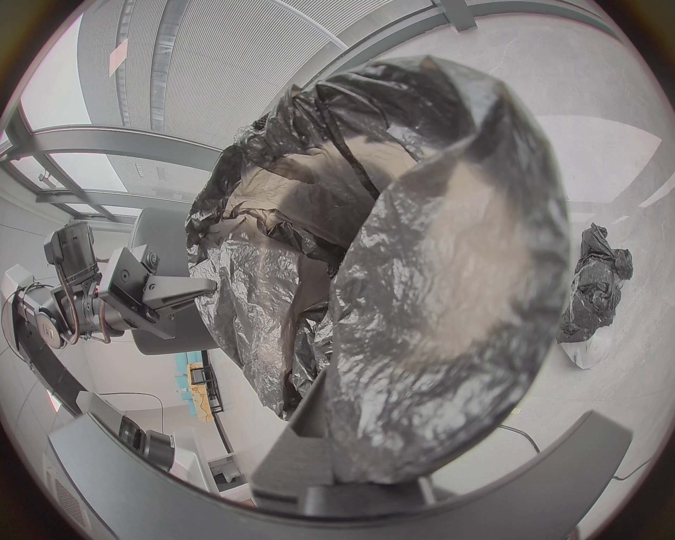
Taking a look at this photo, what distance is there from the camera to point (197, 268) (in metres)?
0.163

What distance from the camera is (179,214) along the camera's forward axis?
286mm

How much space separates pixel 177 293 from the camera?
0.130m
